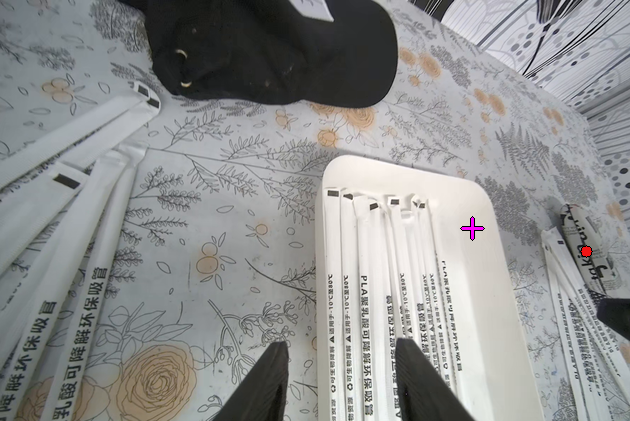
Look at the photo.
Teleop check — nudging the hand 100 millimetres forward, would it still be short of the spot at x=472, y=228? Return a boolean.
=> True
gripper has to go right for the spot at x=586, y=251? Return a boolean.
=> True
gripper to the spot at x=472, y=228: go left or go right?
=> Right
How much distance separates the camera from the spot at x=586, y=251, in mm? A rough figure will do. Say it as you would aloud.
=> Three hundred thirty-five millimetres
